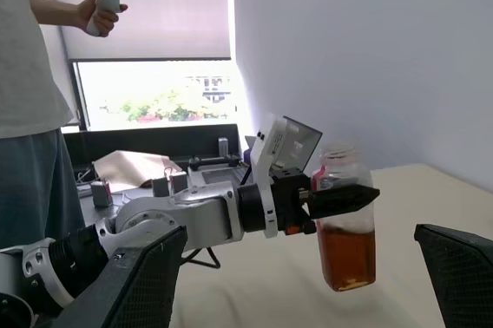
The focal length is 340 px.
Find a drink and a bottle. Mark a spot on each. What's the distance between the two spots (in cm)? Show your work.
Drink: pixel (347, 252), depth ≈ 35.2 cm
Bottle: pixel (345, 234), depth ≈ 34.4 cm
Offset across the image ≈ 1.9 cm
Depth offset = 35.2 - 34.4 = 0.8 cm
Total distance = √(offset across the image² + depth offset²) = √(1.9² + 0.8²) = 2.1 cm
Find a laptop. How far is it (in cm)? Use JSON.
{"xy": [293, 147], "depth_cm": 30.6}
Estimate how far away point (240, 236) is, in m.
0.32
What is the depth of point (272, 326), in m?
0.37
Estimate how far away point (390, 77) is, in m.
0.86
